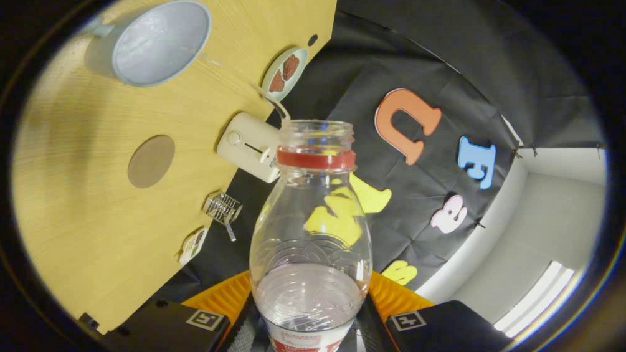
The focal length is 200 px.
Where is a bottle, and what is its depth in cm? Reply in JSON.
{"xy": [309, 244], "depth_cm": 7.7}
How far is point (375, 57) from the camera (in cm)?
69.3
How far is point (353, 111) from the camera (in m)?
0.769
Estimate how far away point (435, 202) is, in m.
0.941
